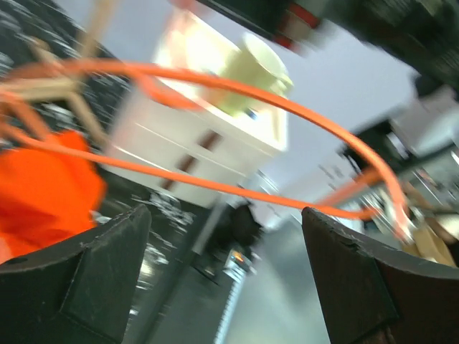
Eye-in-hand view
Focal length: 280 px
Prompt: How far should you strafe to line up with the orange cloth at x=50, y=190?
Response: 0.268 meters to the left

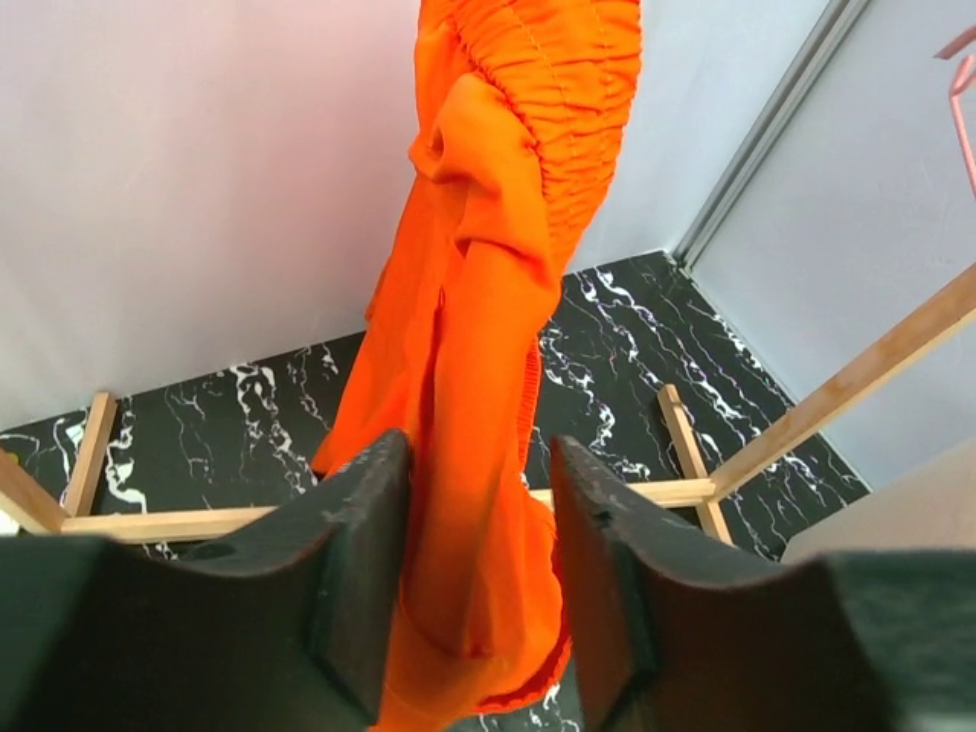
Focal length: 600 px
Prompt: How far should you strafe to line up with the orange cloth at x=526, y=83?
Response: 0.010 meters to the right

